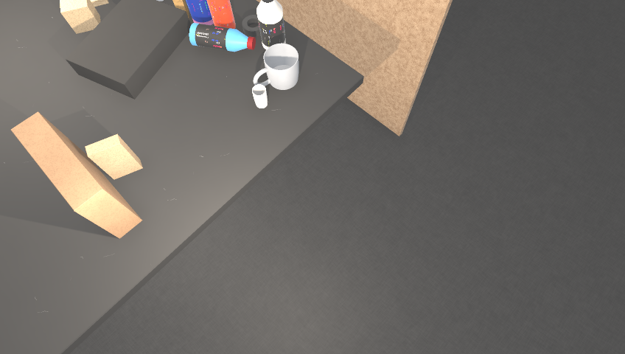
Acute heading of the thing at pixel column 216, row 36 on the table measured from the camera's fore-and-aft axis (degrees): 77
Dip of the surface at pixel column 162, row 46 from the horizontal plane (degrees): 89
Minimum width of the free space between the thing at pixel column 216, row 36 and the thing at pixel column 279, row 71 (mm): 66
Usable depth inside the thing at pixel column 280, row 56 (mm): 69
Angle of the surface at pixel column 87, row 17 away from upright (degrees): 0
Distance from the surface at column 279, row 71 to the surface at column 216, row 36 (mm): 206
